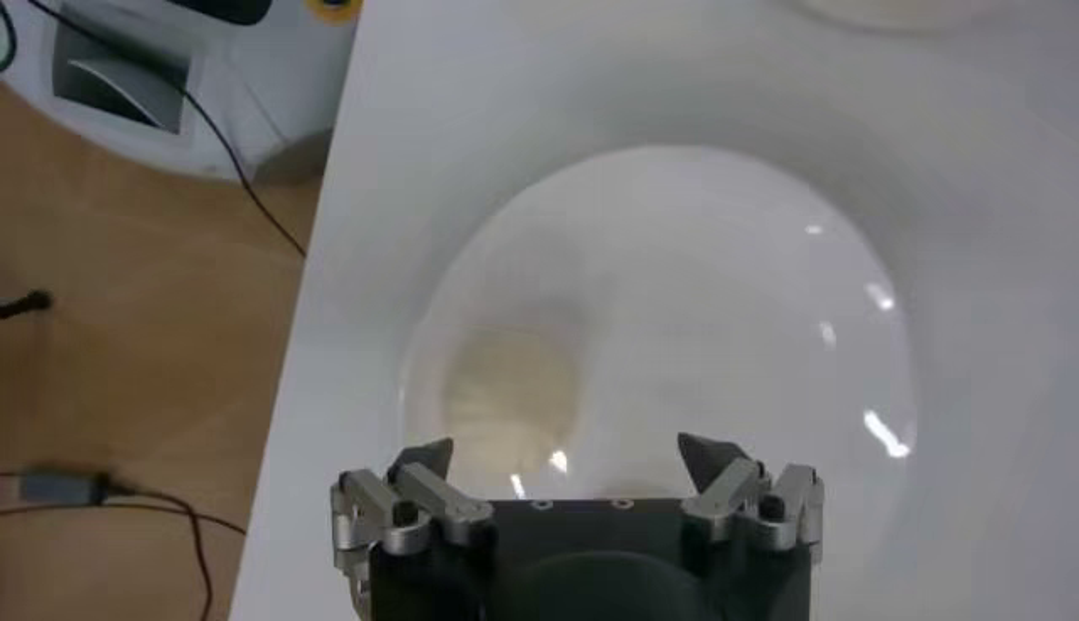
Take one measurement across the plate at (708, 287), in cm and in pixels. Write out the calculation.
Real span: about 29.4 cm
Opposite edges: (438, 290), (910, 389)
Apparent span = sqrt((910 - 438)^2 + (389 - 290)^2) = 482 px
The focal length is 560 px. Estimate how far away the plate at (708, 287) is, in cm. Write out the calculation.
Distance from the camera = focal length * real span / apparent span = 560 * 29.4 / 482 = 34.2 cm
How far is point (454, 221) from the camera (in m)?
0.320
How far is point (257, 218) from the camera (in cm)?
101.9
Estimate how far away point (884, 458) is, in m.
0.352
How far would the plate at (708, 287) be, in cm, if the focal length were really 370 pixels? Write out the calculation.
Distance from the camera = focal length * real span / apparent span = 370 * 29.4 / 482 = 22.6 cm
